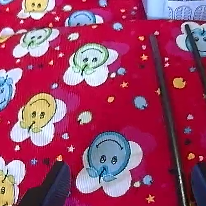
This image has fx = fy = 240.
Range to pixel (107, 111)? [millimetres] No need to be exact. 150 millimetres.
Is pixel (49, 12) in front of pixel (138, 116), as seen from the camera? Nope.
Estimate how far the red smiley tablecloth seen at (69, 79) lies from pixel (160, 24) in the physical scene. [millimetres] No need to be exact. 85 millimetres.
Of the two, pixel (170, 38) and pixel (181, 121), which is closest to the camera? Pixel (181, 121).
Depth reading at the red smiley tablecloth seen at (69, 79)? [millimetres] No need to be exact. 166 millimetres.
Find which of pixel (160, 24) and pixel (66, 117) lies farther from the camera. Pixel (160, 24).
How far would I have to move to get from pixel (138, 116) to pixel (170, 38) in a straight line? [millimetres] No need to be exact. 71 millimetres.
